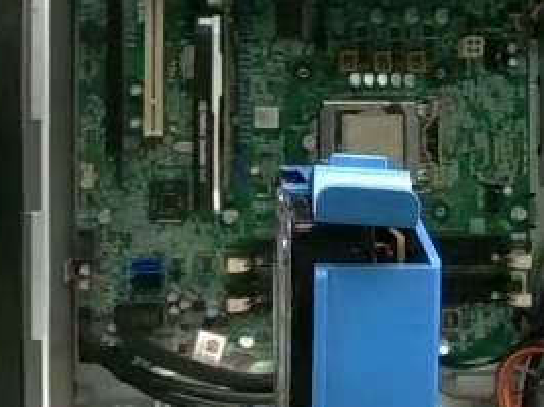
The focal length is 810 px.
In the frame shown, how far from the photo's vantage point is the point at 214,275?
1.426ft

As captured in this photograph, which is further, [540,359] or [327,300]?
[540,359]

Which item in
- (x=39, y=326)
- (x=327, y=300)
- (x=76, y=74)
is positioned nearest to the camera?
(x=327, y=300)

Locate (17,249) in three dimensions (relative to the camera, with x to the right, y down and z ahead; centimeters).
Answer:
(-8.6, 1.5, 27.6)

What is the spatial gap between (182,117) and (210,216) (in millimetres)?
55

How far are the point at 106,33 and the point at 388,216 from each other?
1.056ft

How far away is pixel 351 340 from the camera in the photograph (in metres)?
0.124

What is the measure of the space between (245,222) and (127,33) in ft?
0.388

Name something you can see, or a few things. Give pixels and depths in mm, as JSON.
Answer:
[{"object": "disk", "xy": [375, 316], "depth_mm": 123}, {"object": "motherboard", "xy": [316, 90], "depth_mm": 429}]

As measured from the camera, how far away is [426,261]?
5.00 inches

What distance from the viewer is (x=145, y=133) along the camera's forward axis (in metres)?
0.414

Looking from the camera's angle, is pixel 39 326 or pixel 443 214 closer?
pixel 39 326

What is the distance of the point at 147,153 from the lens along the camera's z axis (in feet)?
1.406

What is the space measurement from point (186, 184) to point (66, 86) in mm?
80

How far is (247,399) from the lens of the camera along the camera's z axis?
370 millimetres

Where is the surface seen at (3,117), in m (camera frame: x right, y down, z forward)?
(-0.091, -0.030, 0.273)

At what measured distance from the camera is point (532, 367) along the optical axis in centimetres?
43.0

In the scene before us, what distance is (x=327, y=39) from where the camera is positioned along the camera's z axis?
423 millimetres
